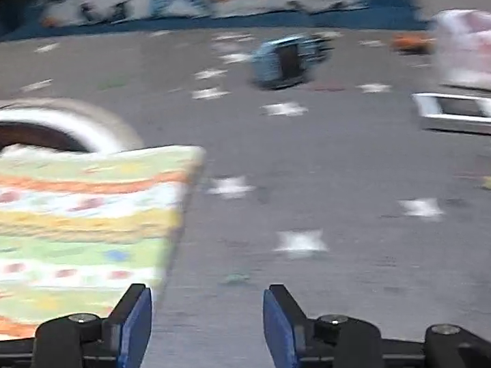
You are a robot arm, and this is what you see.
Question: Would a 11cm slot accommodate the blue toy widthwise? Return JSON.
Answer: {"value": true}

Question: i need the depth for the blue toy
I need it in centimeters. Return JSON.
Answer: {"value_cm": 44.8}

